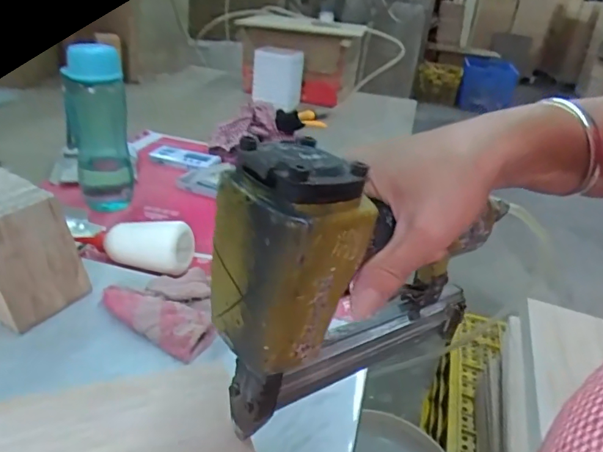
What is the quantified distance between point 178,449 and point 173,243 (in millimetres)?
323

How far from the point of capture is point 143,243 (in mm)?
583

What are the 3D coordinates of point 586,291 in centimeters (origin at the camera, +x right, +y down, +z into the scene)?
(123.7, 28.5, 211.7)

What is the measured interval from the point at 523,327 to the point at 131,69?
128.2 cm

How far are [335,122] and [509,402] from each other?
794 mm

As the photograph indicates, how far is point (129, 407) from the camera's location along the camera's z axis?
295mm

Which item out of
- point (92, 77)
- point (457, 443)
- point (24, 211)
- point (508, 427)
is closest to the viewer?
point (24, 211)

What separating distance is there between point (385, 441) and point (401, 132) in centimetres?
101.8

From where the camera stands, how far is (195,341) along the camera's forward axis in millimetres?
448

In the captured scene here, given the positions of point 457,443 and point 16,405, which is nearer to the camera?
point 16,405

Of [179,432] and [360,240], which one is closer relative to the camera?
[360,240]

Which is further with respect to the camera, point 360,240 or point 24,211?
point 24,211

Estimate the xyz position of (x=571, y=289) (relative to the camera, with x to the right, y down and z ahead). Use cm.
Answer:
(116.5, 27.5, 210.1)

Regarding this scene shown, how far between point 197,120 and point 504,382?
0.986 metres

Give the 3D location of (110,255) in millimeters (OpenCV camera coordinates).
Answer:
(-237, 36, 605)

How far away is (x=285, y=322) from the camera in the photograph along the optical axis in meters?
0.217

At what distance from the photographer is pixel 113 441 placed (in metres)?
0.275

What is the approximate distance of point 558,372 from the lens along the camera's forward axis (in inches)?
28.62

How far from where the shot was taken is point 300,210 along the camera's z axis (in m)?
0.198

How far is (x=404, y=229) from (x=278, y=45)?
119.2 centimetres

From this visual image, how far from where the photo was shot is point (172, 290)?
506 mm

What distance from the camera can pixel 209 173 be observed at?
0.881 meters

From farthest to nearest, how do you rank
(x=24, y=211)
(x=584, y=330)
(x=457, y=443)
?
(x=457, y=443), (x=584, y=330), (x=24, y=211)
